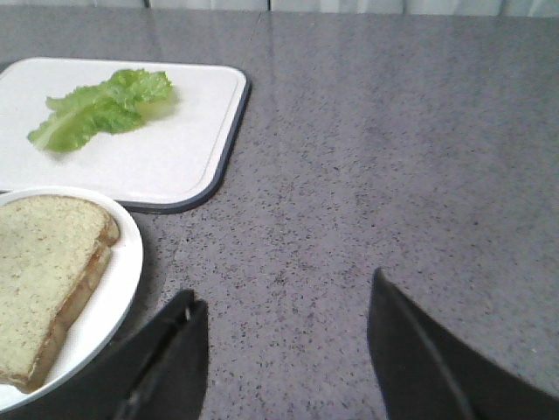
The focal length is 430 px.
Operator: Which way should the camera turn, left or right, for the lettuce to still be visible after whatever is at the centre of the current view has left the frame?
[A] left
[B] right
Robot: [A]
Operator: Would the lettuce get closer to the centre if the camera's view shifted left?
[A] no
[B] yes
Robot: [B]
